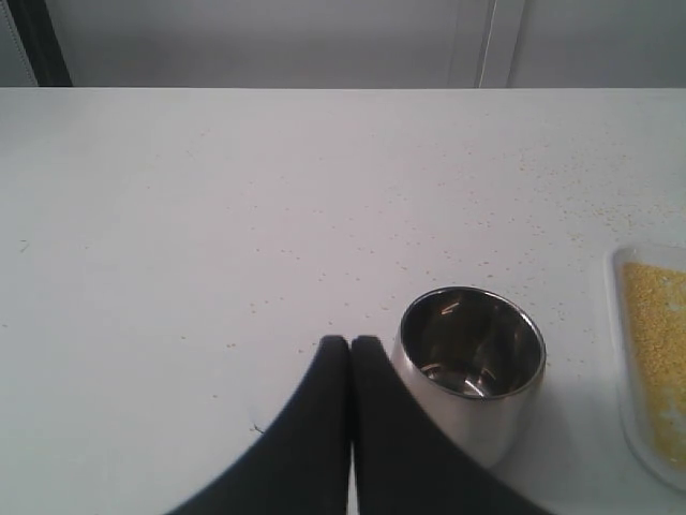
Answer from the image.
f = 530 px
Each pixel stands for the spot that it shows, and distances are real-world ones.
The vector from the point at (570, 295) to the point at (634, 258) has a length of 2.6 inches.
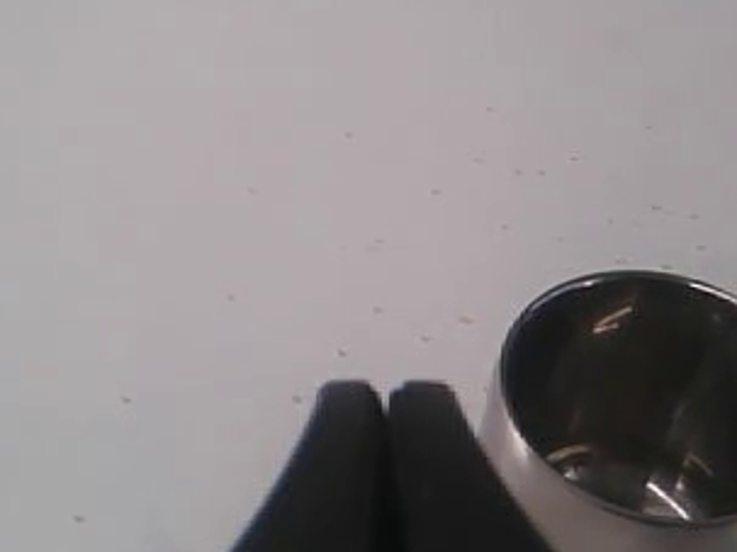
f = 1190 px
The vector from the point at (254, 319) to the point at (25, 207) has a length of 3.7 inches.
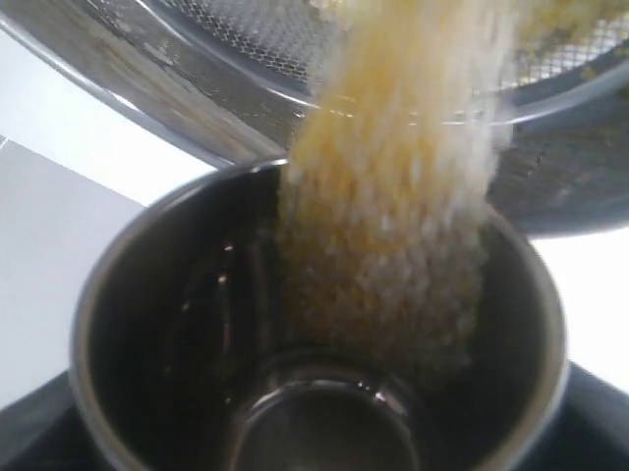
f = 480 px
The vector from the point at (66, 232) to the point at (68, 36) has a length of 28.9 inches.
